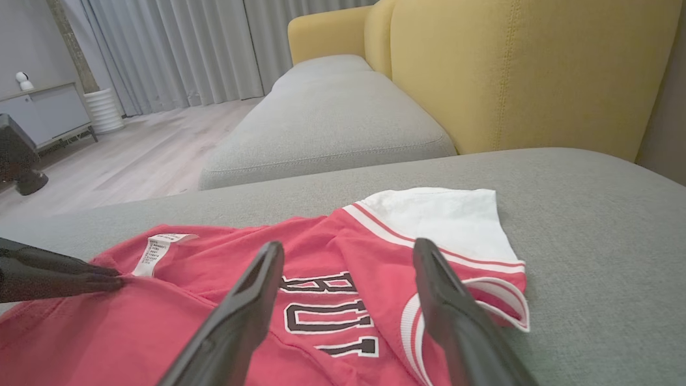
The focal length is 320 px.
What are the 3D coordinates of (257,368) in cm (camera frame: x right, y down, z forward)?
(-4.8, 9.8, 17.0)

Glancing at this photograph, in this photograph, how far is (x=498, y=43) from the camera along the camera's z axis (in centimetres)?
55.2

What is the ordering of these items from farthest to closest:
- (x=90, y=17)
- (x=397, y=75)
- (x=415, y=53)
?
(x=90, y=17), (x=397, y=75), (x=415, y=53)

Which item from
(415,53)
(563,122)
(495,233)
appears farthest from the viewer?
(415,53)

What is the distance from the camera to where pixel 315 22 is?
2.750 meters

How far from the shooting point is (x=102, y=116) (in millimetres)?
3077

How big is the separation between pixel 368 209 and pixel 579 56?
489 mm

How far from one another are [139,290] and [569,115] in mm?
679

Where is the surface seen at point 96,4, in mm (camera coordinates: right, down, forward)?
(-2532, -1937, 3375)

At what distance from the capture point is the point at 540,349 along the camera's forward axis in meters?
0.179

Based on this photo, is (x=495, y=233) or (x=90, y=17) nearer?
(x=495, y=233)

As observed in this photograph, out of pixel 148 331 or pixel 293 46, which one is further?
pixel 293 46

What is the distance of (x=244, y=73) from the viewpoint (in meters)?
3.763

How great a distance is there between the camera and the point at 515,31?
1.731 ft

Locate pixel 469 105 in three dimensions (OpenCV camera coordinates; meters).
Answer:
(0.251, -0.173, 0.656)

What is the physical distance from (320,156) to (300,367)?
0.519 meters

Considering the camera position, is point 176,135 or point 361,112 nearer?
point 361,112

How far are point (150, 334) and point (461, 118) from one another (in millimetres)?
667

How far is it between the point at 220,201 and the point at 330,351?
0.282 meters

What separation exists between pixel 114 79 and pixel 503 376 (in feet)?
15.216

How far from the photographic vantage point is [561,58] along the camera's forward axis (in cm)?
53.0

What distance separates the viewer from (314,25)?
2751mm

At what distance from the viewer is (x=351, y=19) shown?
106.51 inches
